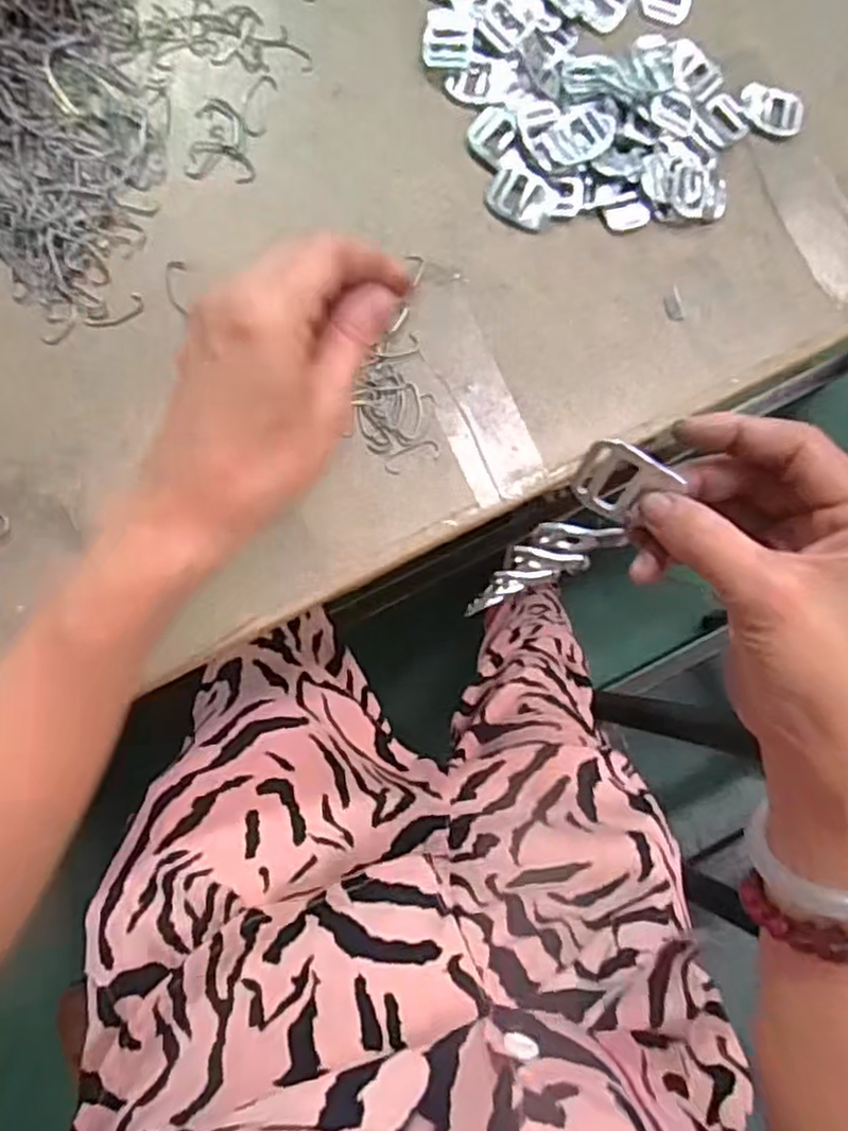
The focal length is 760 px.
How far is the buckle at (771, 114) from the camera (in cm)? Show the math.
Opposite edges: (739, 108), (804, 108)
Actual span ≈ 4.0 cm
Span in the image = 804 - 739 = 65 px
Depth = focal length * actual span / span in the image = 760 * 4.0 / 65 = 46.8 cm
